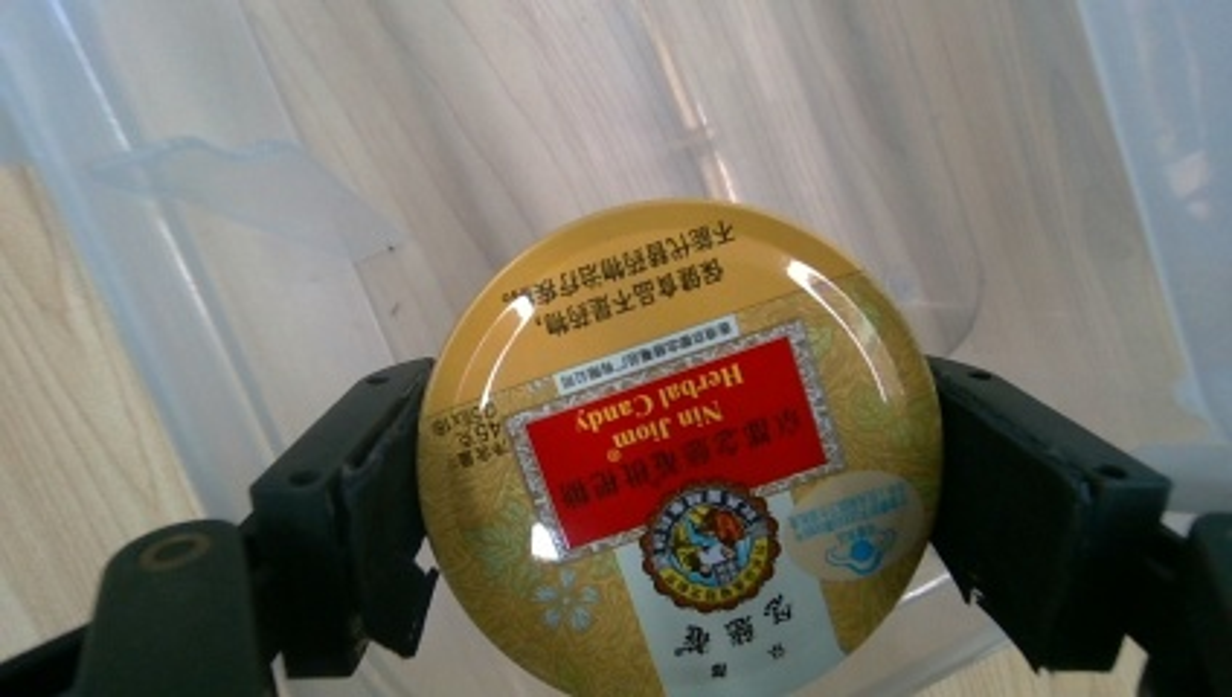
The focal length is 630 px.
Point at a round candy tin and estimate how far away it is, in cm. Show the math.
Location: (681, 422)
Edges: (419, 447), (939, 447)
Span in the image = 939 − 419 = 520 px
Actual span ≈ 6.6 cm
Distance = focal length × actual span / span in the image = 630 × 6.6 / 520 = 8.0 cm
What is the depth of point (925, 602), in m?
0.199
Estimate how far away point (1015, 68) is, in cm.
19.5
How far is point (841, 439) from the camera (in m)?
0.078
